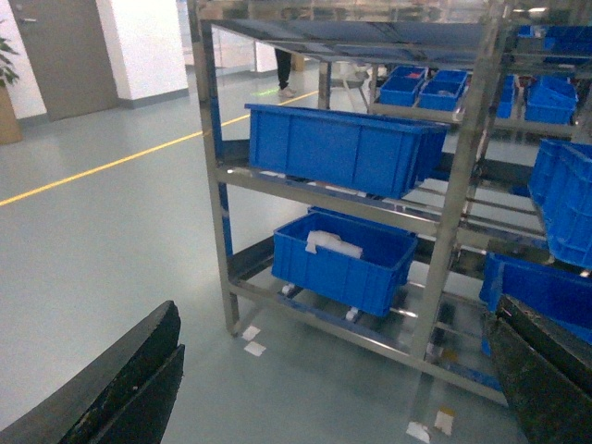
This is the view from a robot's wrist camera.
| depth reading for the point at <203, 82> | 36.8 inches |
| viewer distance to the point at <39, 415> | 2.6 inches |
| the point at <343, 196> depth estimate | 35.2 inches |
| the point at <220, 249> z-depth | 47.0 inches |
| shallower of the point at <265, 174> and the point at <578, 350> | the point at <578, 350> |
